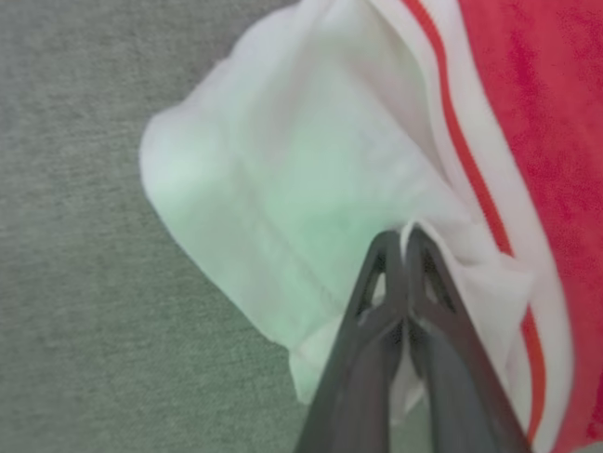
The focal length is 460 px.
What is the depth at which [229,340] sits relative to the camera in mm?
127

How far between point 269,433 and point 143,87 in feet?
0.306

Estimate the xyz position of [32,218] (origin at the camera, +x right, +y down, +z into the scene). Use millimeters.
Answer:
(-62, -3, 122)

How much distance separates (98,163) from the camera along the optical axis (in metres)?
0.118

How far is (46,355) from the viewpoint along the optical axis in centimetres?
13.0

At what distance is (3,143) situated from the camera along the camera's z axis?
119mm

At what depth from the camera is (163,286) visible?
0.124 meters

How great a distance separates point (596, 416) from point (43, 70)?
6.43 inches

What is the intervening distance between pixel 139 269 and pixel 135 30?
57 millimetres

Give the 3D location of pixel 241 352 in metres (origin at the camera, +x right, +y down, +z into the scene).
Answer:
(-0.015, 0.032, 0.127)

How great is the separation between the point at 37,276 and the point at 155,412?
0.044 metres

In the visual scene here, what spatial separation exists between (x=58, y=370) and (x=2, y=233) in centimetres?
3.6

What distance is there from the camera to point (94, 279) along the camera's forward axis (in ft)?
0.409

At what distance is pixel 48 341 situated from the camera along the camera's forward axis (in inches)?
5.07

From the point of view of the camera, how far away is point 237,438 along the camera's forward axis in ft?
0.436

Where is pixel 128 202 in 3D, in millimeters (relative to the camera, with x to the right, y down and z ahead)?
(-40, -6, 120)

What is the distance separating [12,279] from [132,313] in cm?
2.8

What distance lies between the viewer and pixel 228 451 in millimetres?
134
